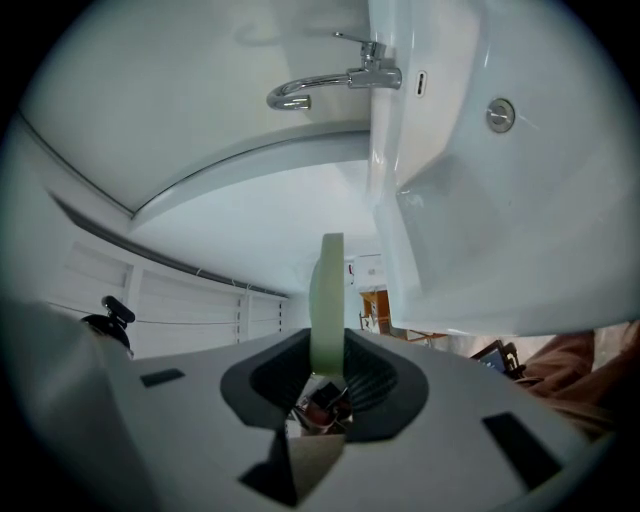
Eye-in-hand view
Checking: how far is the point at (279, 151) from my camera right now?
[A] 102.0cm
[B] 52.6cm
B

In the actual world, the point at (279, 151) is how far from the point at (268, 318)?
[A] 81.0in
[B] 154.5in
B

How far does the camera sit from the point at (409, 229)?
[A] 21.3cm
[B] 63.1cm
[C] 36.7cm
C

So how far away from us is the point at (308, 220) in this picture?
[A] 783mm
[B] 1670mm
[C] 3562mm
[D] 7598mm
A

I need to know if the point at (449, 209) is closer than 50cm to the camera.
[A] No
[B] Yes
B

